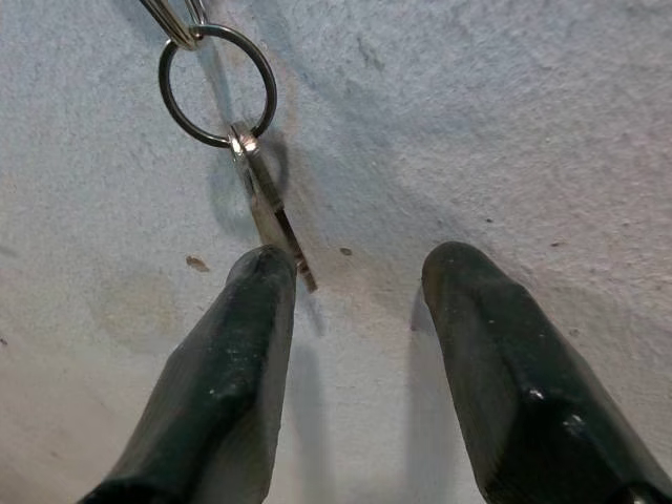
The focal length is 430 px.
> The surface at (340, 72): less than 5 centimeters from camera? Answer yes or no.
No
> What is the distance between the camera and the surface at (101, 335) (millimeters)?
It's roughly 215 millimeters from the lens.
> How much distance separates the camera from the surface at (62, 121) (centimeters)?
Approximately 13.6 centimeters.
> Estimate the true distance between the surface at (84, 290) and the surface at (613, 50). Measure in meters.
It's about 0.210 meters.
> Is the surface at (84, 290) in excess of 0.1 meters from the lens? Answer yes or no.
Yes
